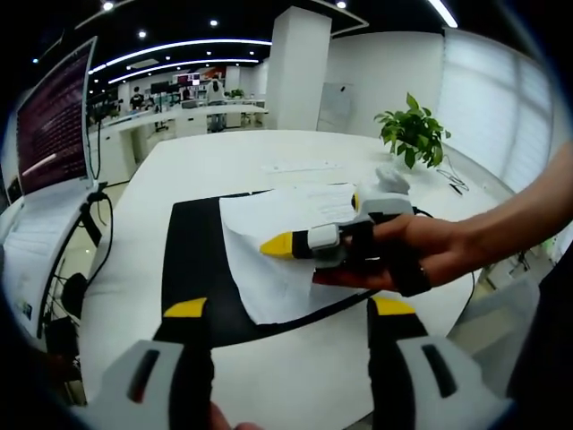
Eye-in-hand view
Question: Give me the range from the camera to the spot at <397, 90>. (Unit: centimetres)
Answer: 195.7 centimetres

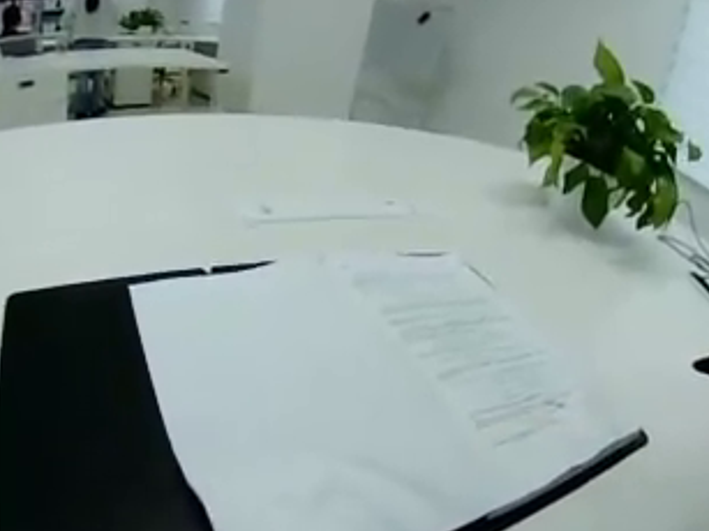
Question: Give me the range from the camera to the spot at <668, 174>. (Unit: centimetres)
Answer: 84.0 centimetres

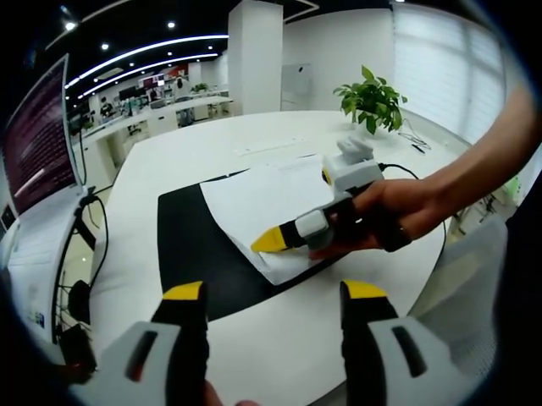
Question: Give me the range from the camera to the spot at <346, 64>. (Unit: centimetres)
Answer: 198.9 centimetres

